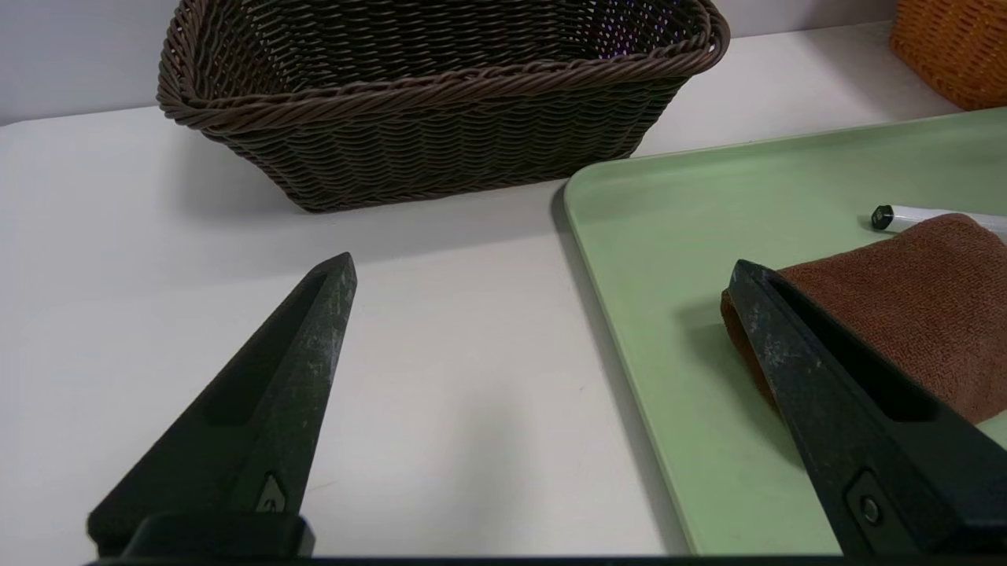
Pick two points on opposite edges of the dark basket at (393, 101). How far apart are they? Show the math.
Real size ≈ 26.4 cm
Opposite edges: (160, 105), (665, 105)
Size in the image = 665 − 160 = 505 px
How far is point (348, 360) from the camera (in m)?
0.266
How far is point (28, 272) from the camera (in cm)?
31.1
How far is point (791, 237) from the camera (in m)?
0.306
